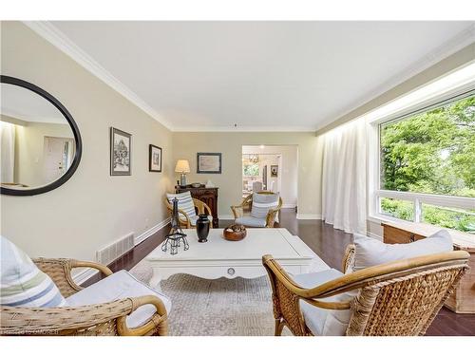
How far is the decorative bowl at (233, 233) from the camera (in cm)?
218.8
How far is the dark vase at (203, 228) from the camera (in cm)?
209.6
